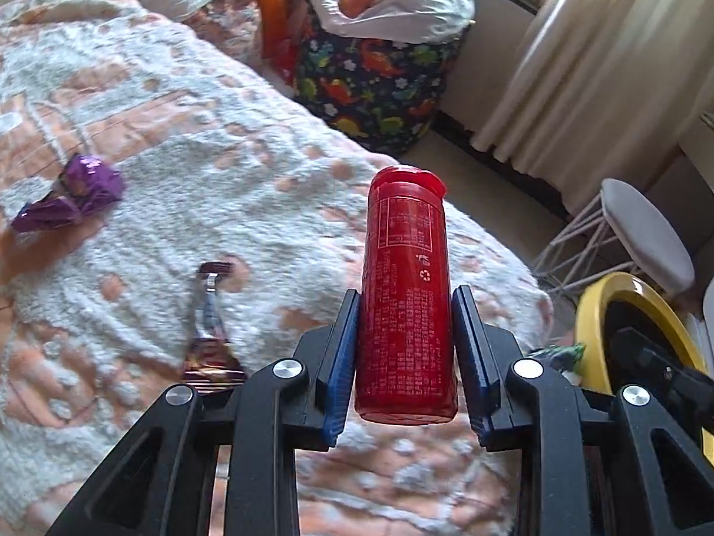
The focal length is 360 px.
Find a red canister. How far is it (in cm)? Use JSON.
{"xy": [405, 381], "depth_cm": 9.0}
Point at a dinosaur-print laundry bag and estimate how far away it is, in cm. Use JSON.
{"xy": [379, 91], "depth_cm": 103.6}
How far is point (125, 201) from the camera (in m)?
0.177
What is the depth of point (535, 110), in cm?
115.7
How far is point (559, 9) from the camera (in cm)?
93.0
